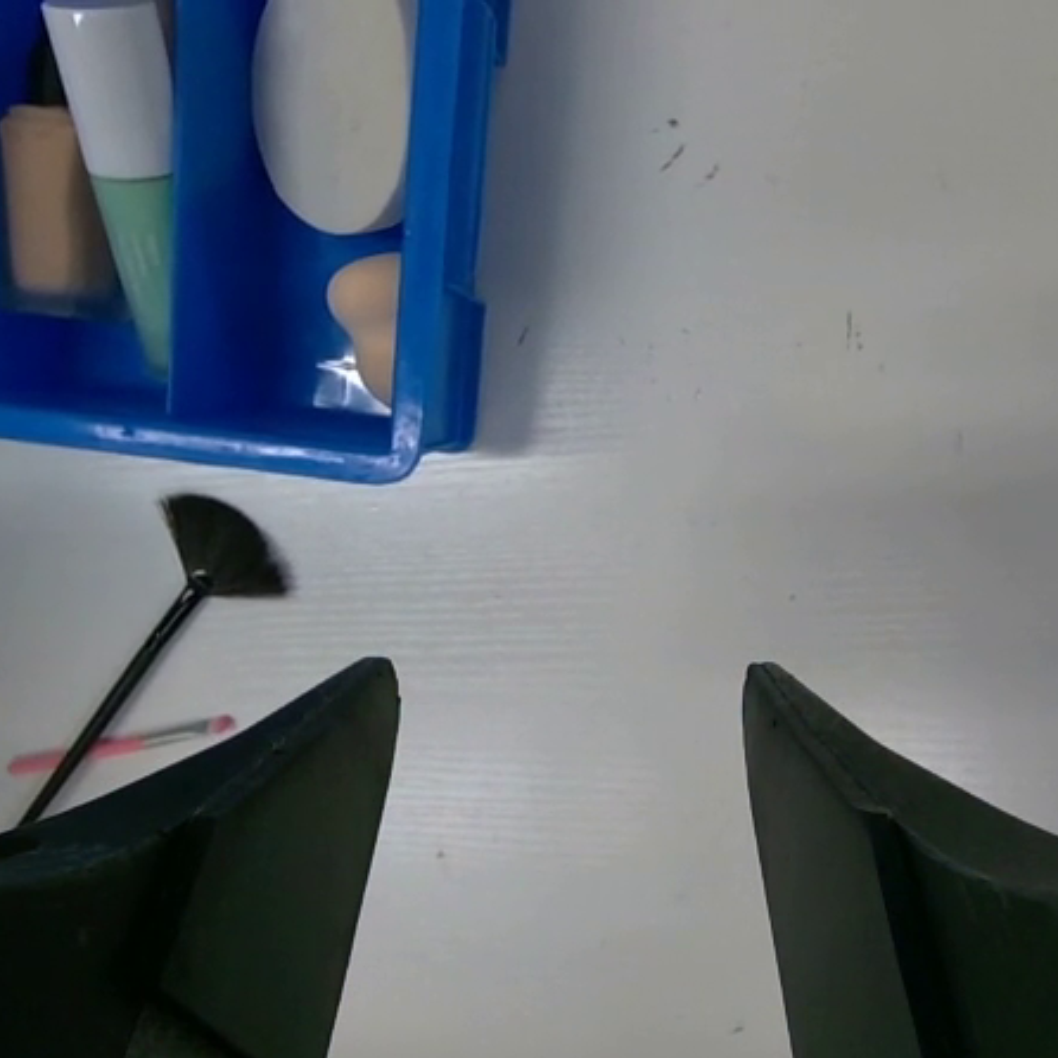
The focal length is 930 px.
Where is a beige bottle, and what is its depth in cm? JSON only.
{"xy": [48, 202], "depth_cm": 31.4}
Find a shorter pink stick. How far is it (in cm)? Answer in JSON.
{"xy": [117, 743], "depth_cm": 38.8}
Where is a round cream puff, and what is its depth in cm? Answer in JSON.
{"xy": [333, 107], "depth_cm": 29.3}
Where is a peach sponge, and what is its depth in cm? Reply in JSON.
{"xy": [368, 319], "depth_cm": 30.2}
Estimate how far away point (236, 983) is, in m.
0.086
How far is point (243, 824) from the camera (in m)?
0.087
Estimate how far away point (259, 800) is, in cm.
9.1
